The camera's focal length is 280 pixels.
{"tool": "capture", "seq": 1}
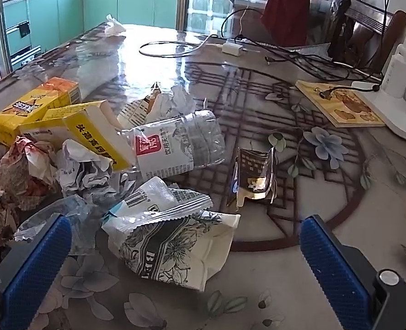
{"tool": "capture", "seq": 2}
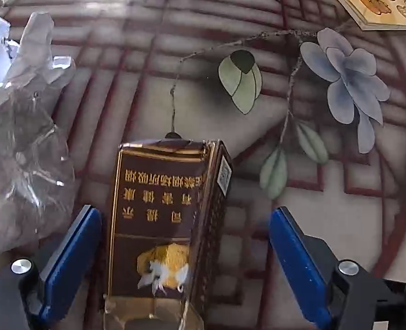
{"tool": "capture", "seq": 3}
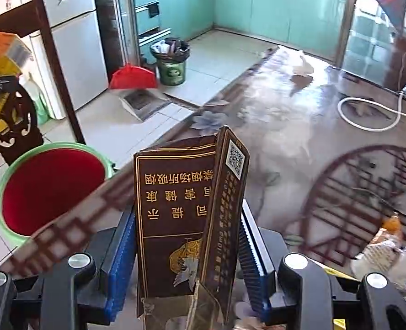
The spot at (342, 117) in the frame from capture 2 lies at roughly 15.3 cm from the camera.
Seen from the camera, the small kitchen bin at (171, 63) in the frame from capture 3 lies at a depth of 179.7 cm.
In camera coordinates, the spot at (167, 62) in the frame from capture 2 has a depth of 15.3 cm.
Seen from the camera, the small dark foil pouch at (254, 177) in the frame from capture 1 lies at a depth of 28.6 cm.
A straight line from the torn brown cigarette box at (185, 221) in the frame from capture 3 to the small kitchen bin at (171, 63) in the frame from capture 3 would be 183.7 cm long.
